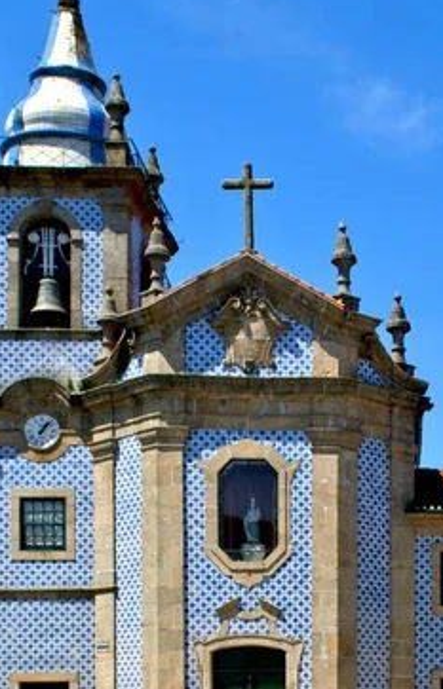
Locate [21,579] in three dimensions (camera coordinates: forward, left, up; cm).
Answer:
(2982, 364, -430)

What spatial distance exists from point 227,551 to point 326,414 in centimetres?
294

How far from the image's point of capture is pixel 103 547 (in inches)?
1155

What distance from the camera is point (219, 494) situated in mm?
28527

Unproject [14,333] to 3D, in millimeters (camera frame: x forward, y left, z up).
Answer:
(30693, 3862, 209)

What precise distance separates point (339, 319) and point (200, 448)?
332 centimetres

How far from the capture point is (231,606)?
2820 cm

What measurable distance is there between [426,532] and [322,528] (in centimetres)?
258

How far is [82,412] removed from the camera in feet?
99.1

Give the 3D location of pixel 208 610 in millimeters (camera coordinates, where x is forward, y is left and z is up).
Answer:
(28190, 232, -4602)

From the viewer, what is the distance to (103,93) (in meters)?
33.5

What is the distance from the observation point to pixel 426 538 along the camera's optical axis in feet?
98.1

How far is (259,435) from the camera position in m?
28.7

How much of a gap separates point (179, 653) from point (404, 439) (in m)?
5.75

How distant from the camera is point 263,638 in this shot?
28.1m

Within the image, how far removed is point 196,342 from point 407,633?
6515 millimetres

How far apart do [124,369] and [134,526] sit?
2.90 m

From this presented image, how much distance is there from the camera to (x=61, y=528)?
1180 inches
